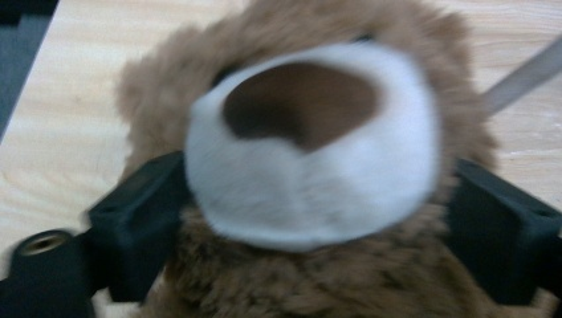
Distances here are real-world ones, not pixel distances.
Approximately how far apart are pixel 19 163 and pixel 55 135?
0.02 m

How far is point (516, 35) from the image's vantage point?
243 millimetres

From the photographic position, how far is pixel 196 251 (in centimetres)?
8.4

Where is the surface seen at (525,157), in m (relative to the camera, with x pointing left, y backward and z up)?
(-0.169, -0.197, 0.002)

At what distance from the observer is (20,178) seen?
0.16 metres

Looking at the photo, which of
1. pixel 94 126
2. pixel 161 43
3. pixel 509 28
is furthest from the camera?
pixel 509 28

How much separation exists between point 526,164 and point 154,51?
0.27 m

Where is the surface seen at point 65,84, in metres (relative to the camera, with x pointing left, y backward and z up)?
(0.140, -0.185, 0.049)

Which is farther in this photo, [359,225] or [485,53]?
[485,53]

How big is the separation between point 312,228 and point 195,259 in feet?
0.12

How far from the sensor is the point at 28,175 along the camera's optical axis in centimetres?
16.1

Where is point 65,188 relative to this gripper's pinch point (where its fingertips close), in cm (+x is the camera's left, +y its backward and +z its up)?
(13.1, -4.7, -0.9)

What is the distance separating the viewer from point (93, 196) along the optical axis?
0.16m

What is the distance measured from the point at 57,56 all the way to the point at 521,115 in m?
0.33

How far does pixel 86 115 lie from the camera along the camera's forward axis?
17.8 cm

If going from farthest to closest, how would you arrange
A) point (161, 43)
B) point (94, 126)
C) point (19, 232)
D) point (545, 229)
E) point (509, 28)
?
point (509, 28), point (161, 43), point (94, 126), point (19, 232), point (545, 229)

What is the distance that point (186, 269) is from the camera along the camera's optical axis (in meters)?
0.08

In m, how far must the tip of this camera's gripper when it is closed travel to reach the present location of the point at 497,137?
0.17

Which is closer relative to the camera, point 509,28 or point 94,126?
point 94,126

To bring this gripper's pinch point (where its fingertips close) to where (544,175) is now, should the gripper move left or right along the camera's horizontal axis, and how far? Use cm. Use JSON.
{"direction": "right", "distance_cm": 16.8}

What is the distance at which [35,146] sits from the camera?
16.8cm

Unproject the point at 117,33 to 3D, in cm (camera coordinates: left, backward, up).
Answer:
(11.7, -20.4, 9.0)

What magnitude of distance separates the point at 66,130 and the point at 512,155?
11.44 inches

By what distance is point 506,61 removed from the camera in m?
0.23

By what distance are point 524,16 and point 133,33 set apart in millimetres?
327

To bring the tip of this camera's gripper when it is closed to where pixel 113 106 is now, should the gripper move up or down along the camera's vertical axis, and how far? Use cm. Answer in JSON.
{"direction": "up", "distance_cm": 4.1}

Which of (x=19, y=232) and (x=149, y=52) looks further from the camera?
(x=149, y=52)
